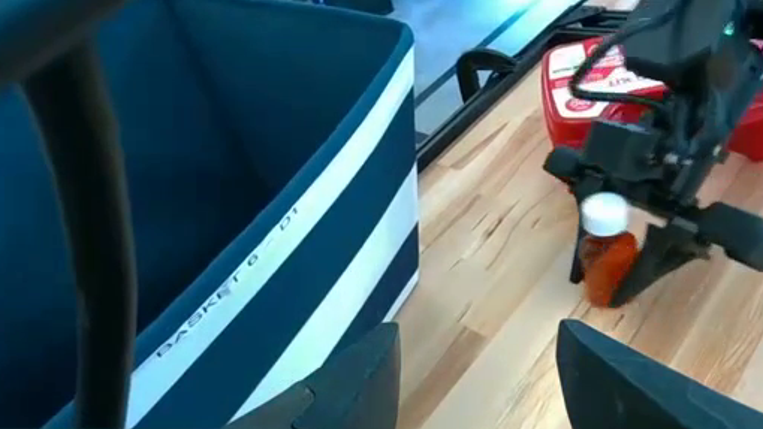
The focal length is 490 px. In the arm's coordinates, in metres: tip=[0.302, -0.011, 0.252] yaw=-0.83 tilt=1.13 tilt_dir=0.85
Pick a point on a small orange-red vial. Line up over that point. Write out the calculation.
Small orange-red vial: pixel (606, 265)
Going straight down, the gripper lands: below the picture
Gap right in the picture ≈ 0.080 m
Gap up in the picture ≈ 0.213 m
Picture right, in the arm's axes = (cos(yaw), sin(yaw)) = (cos(-0.83), sin(-0.83)) = (0.675, -0.738)
Picture up, in the arm's axes = (-sin(yaw), cos(yaw)) = (0.738, 0.675)
Move = gap right · picture right + gap up · picture up = 0.080 · (0.675, -0.738) + 0.213 · (0.738, 0.675) = (0.211, 0.085) m
Goal = tip + move = (0.302, -0.011) + (0.211, 0.085) = (0.513, 0.074) m
Distance to move = √(0.211² + 0.085²) = 0.227 m
Lined up before the move (within 0.02 m)? 0.227 ≥ 0.02, so no
